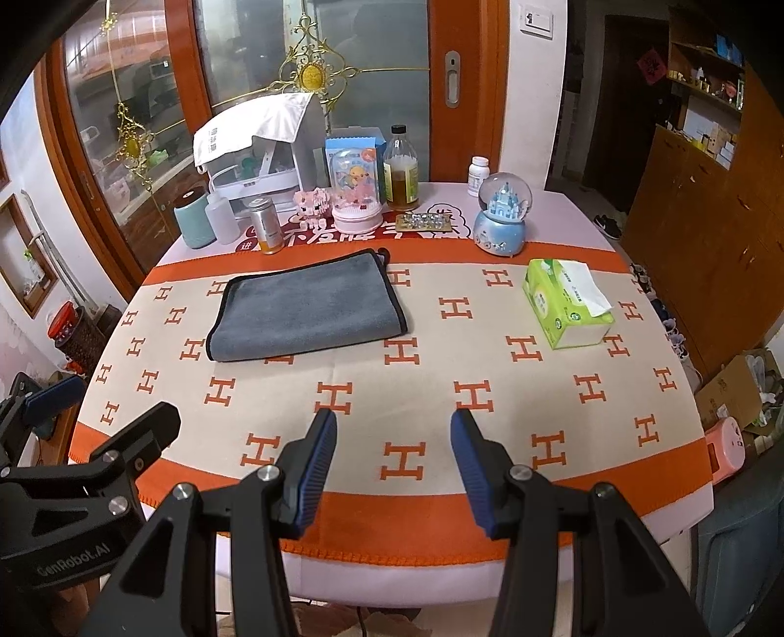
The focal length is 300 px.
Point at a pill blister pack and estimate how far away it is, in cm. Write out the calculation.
Location: (423, 223)
Opposite edges: (395, 222), (451, 222)
Size in the image = 451 − 395 = 56 px
Real size ≈ 11.8 cm
Distance = focal length × real size / size in the image = 300 × 11.8 / 56 = 63.2 cm
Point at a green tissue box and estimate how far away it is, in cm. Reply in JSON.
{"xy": [568, 304], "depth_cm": 36.7}
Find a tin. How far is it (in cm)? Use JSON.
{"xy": [266, 225], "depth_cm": 52.2}
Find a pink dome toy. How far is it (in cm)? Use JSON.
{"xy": [355, 196], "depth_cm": 56.0}
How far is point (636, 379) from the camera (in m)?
0.35
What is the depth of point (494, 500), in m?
0.07
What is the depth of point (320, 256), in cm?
55.1
